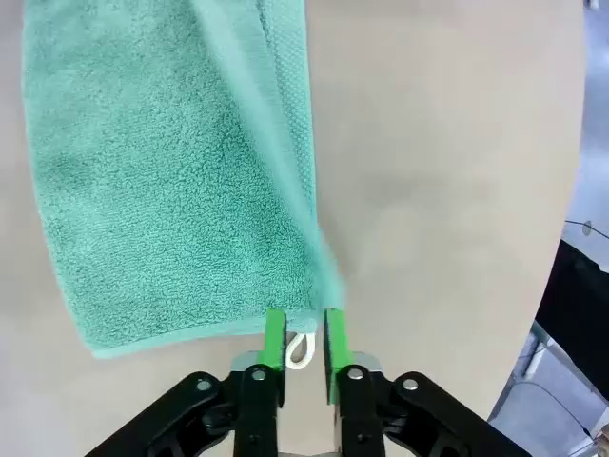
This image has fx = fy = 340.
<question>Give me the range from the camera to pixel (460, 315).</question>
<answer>~22.7 centimetres</answer>
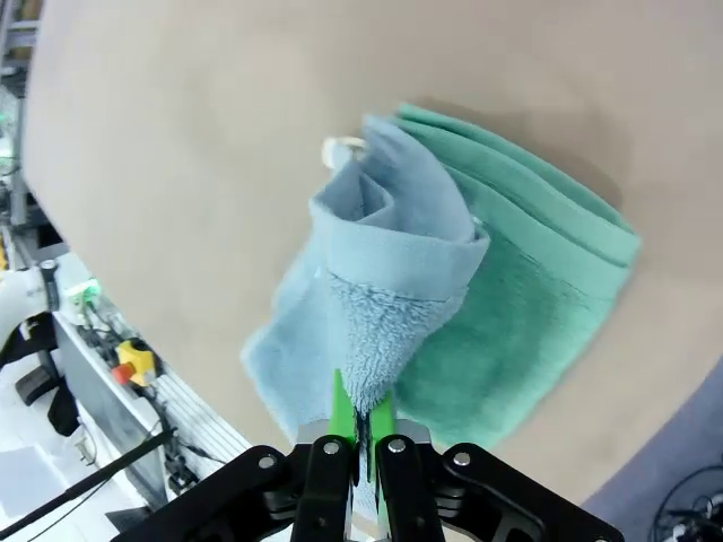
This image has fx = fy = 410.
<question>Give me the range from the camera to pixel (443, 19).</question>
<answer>~21.4 centimetres</answer>
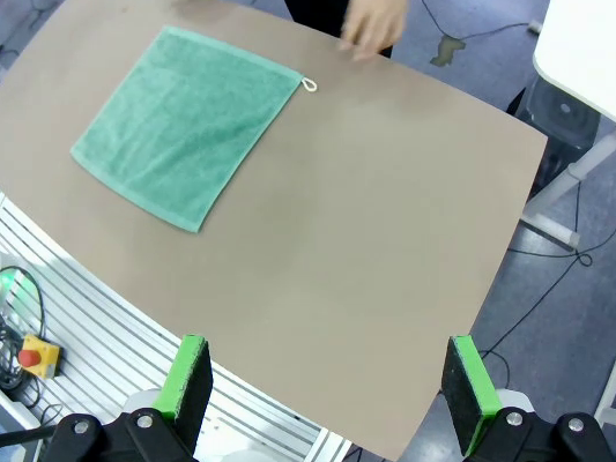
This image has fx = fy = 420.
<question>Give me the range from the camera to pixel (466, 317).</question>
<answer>~59.0 centimetres</answer>
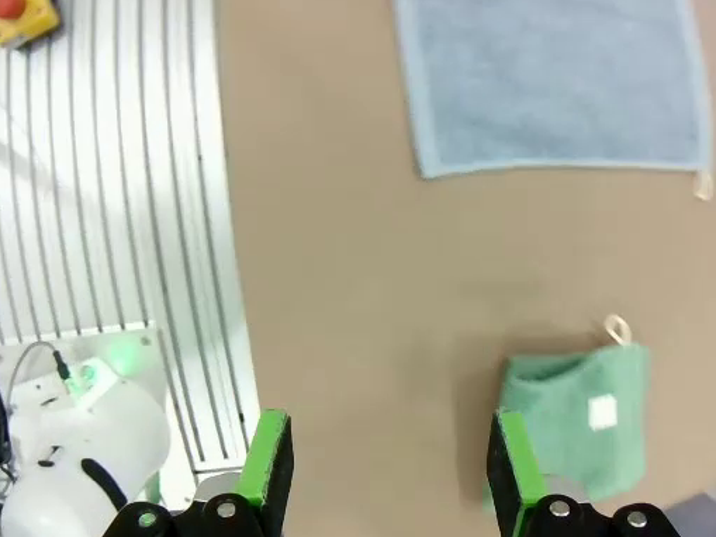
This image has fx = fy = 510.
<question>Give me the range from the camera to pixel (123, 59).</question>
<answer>~50.3 centimetres</answer>
